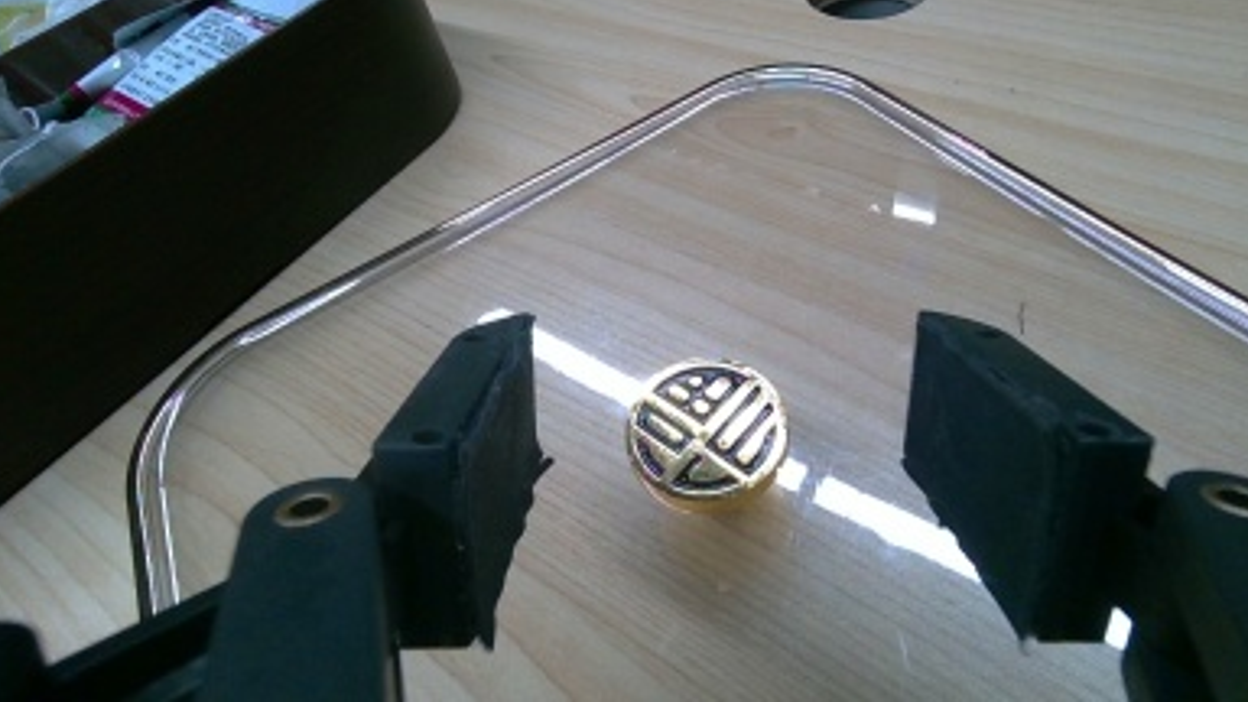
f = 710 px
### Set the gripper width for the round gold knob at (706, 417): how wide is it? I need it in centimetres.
approx. 3.1 centimetres

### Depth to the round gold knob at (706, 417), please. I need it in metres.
approx. 0.142 metres

